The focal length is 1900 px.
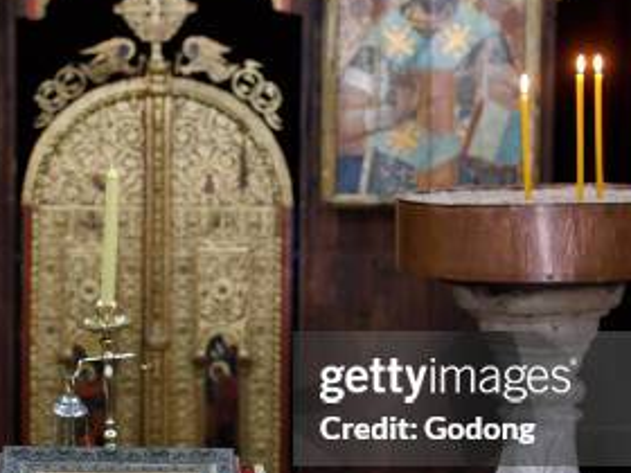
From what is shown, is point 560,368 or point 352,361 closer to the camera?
point 560,368

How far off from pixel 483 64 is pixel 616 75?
0.41 meters

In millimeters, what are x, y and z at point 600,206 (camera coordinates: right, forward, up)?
(555, 3765, 59)

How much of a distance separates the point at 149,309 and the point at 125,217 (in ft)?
0.87

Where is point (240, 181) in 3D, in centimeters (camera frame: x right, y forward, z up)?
(-21, 523, 15)

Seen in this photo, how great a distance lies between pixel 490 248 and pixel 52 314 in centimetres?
179

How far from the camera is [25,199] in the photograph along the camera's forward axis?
5.17m

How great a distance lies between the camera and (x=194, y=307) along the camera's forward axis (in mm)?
5262

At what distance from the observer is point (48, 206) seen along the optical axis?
204 inches

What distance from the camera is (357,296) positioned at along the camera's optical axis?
5.25m

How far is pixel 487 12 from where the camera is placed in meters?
5.16

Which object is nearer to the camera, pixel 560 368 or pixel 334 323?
pixel 560 368

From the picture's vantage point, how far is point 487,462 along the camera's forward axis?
5355 millimetres

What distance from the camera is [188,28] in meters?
5.18

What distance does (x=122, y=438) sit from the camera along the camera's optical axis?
17.4ft

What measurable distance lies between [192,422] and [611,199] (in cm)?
175

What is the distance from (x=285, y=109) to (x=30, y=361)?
99cm

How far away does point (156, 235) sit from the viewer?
523 cm

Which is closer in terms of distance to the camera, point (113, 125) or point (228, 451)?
point (228, 451)

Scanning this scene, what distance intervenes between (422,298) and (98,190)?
942 mm

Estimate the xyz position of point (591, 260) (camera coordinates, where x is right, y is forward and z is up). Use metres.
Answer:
(0.54, 3.79, -0.05)
